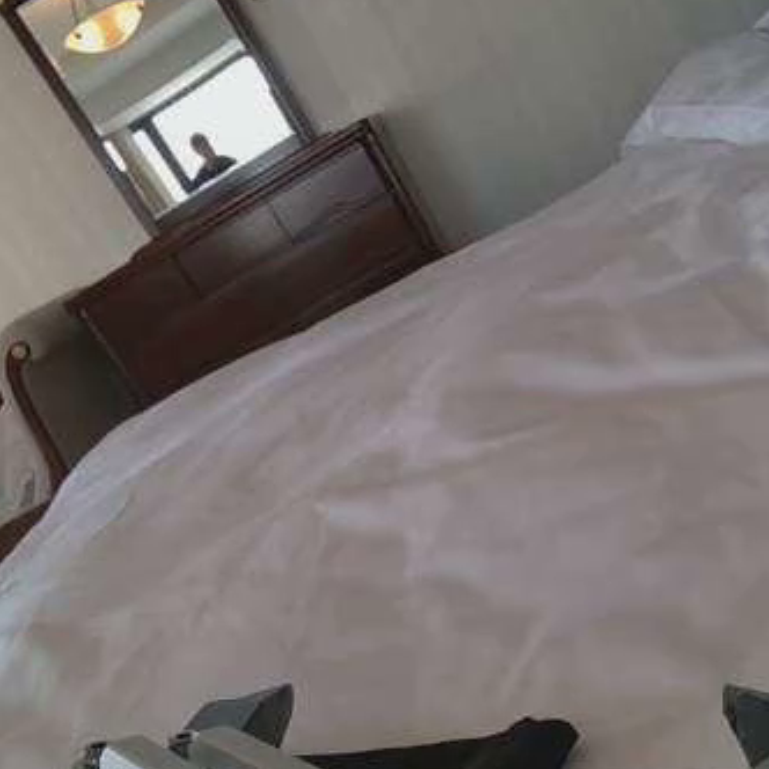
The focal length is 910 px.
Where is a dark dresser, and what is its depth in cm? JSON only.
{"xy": [325, 228], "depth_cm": 289.3}
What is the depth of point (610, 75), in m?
3.146
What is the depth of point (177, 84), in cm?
311.5
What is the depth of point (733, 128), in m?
1.071
